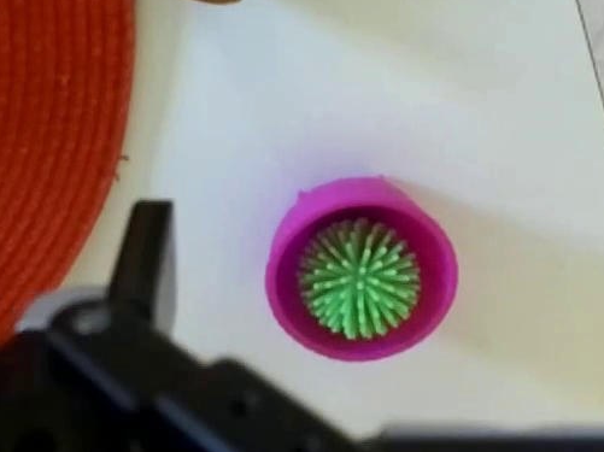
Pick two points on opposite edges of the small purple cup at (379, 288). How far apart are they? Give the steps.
True size ≈ 6.0 cm
Edge pixels: (286, 215), (432, 331)
Size in pixels = √((432 - 286)² + (331 - 215)²) = 186 px
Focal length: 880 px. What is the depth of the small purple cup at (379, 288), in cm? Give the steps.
Distance from the camera = focal length · true size / size in pixels = 880 · 6.0 / 186 = 28.4 cm
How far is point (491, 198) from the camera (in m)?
0.311
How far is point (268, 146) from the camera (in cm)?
30.4
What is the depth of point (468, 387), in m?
0.343
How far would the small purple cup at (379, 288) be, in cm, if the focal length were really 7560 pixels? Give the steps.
Distance from the camera = focal length · true size / size in pixels = 7560 · 6.0 / 186 = 243.9 cm
